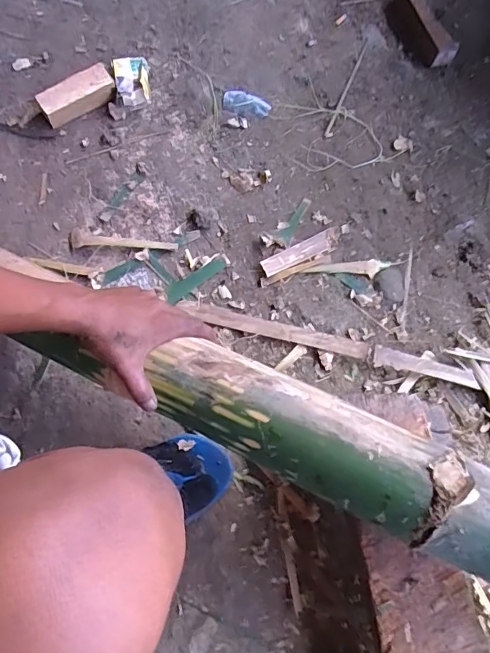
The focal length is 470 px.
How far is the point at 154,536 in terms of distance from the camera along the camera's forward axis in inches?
8.41

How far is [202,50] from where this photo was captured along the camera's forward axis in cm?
87.5

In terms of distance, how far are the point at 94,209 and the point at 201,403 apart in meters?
0.433

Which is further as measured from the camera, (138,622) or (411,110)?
(411,110)

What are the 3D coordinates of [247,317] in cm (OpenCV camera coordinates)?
(0.3, -1.5, 70.7)

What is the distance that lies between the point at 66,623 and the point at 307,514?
48.2 centimetres

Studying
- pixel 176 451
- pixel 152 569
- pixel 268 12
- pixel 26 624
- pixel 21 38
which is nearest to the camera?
pixel 26 624

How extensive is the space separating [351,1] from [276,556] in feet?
3.573

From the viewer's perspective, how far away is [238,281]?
0.736m

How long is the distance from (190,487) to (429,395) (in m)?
0.356

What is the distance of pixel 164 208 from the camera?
2.487ft

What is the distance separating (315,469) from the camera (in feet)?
1.484

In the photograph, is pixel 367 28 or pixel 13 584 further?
pixel 367 28

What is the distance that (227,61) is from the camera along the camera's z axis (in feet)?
2.820

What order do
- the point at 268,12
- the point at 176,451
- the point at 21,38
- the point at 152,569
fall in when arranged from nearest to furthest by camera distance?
the point at 152,569, the point at 176,451, the point at 21,38, the point at 268,12

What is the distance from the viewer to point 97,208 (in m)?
0.753

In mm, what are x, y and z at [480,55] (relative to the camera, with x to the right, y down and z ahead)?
(481, -555, 961)

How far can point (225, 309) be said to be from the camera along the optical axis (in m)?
0.716

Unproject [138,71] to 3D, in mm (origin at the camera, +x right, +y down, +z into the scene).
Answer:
(-189, -455, 817)

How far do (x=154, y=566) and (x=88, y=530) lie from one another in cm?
3.5

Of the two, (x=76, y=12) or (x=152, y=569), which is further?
(x=76, y=12)

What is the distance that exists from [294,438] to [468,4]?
1068 millimetres

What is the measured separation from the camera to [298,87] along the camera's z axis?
0.869 metres
